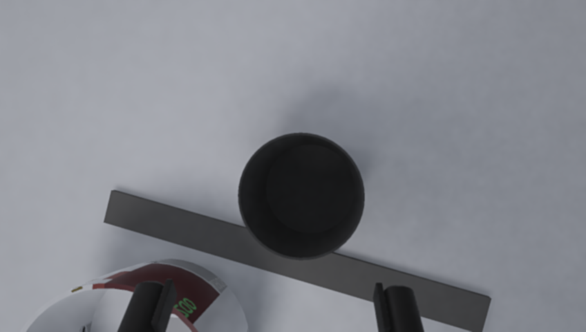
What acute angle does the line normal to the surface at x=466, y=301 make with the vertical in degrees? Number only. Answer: 0
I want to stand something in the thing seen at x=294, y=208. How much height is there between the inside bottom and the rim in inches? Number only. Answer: 2
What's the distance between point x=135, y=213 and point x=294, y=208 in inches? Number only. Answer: 4
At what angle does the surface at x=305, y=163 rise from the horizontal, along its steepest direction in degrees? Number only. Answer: 0
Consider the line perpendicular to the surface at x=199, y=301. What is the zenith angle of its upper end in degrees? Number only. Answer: 88
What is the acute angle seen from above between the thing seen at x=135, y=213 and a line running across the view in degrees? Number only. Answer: 14
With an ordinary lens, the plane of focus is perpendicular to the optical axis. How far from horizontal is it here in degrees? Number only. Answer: 7
